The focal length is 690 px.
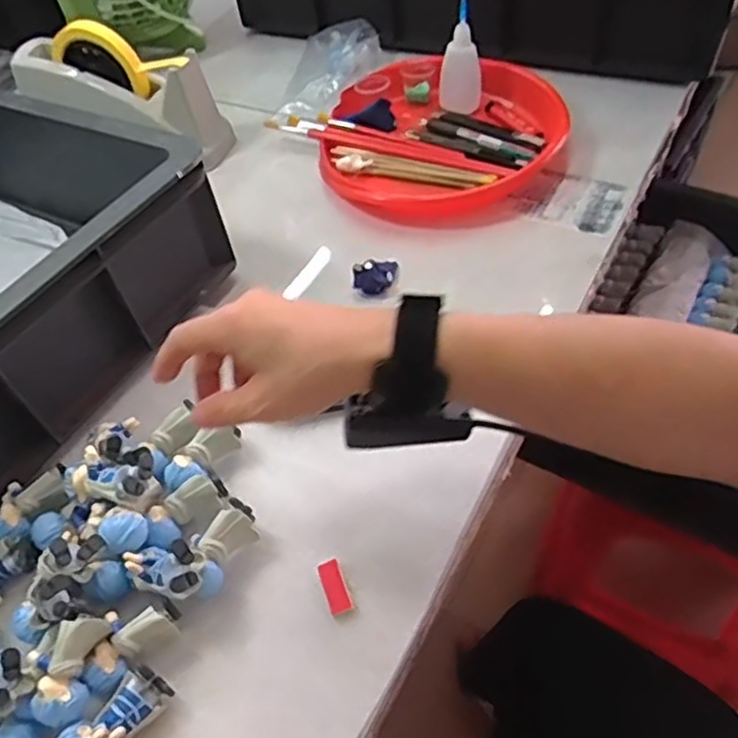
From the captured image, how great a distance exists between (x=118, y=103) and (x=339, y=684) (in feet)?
2.024

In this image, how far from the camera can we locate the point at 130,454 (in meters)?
0.457

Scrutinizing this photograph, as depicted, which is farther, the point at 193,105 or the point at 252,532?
the point at 193,105

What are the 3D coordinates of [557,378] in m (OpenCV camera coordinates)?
(0.086, 0.005, 0.311)

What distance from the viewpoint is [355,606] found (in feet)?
1.323

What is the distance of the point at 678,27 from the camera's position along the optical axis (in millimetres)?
686

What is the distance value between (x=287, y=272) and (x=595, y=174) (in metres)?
0.306

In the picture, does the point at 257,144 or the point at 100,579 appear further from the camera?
the point at 257,144

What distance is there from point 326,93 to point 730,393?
59.2 cm

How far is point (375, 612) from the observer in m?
0.402

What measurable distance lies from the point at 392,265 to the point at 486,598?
676mm

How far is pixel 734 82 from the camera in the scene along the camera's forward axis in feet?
6.518

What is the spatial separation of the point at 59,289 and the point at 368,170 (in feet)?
1.085

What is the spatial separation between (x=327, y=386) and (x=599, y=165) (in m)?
0.456

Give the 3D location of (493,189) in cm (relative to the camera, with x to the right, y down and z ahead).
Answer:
(11.5, -16.5, 64.6)

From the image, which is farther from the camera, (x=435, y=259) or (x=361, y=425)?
(x=435, y=259)

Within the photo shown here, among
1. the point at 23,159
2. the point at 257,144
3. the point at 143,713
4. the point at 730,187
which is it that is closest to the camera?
the point at 143,713

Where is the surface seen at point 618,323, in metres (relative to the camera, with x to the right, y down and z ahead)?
(0.115, -0.020, 0.317)

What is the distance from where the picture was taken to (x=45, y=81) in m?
0.730

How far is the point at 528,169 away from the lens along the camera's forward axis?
66.8 cm

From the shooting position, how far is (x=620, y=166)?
66.4 centimetres

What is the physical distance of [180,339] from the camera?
36.1 cm

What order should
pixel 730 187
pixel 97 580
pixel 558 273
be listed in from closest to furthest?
pixel 97 580 → pixel 558 273 → pixel 730 187
